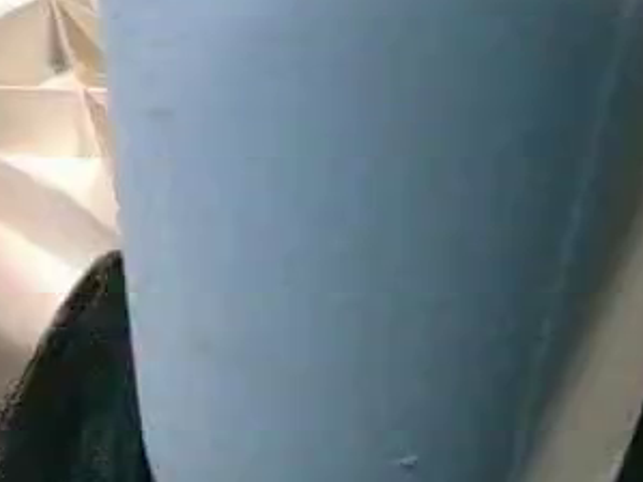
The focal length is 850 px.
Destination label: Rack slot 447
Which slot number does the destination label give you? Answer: Slot 447
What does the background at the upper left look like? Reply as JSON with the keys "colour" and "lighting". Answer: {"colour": "cream", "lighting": "bright"}
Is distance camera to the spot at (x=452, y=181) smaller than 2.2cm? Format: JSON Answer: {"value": false}
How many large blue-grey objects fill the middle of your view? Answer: One
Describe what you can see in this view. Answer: A smooth blue-grey object is so close to the camera that it fills most of the view, and it can't be clearly identified. A pale, cream-coloured area with creases or lines shows on the left, with a dark rounded shape below it. A beige strip and a bit of something dark are on the right.
